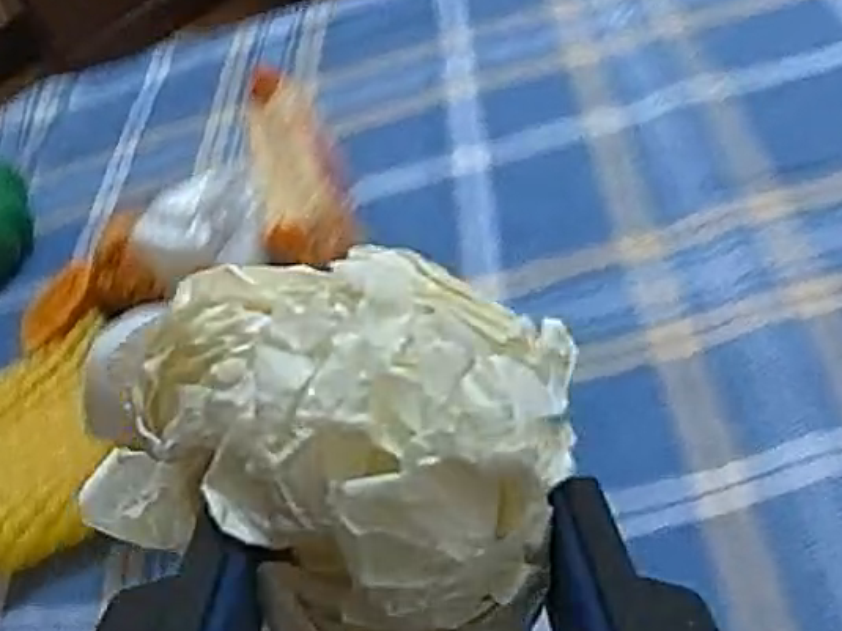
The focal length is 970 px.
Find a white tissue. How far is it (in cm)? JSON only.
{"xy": [365, 420], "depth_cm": 9.9}
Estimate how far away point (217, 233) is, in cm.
24.4
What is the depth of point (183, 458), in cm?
11.4
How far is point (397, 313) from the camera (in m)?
0.110
